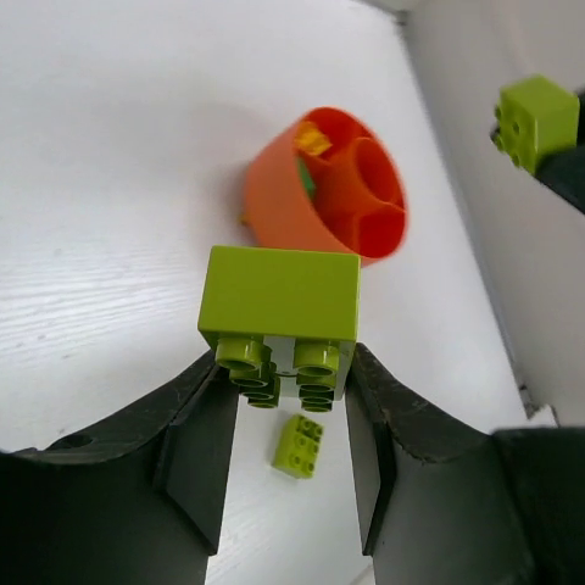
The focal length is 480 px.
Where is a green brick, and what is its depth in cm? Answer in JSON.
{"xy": [536, 112], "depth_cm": 19.6}
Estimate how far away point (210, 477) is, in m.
0.106
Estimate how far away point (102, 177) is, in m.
0.369
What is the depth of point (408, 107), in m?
0.737
